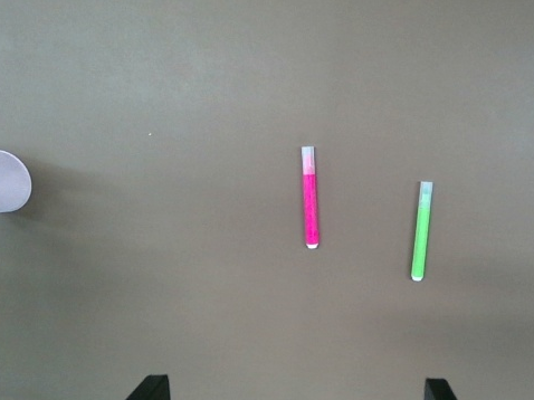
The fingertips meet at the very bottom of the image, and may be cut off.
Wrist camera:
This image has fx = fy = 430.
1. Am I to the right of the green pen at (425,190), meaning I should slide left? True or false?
False
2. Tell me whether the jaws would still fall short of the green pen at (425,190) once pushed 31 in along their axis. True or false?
False
